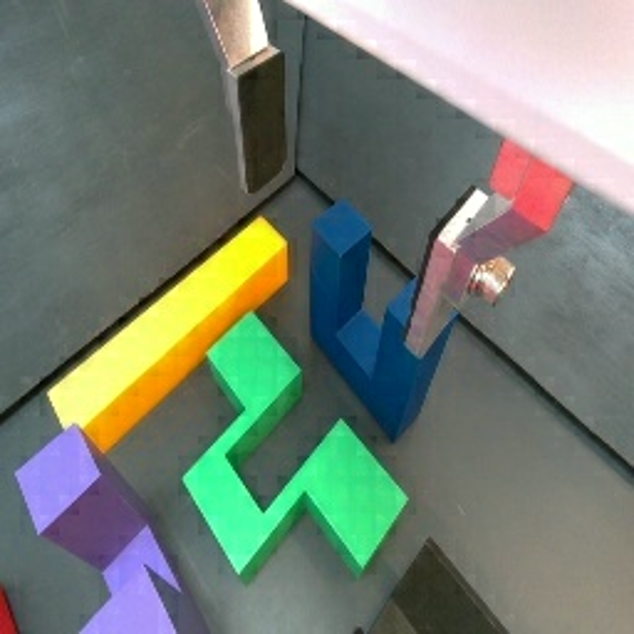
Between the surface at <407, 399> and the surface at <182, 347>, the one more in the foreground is the surface at <407, 399>.
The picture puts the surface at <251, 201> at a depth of 41 centimetres.
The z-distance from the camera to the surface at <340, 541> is 24 centimetres.
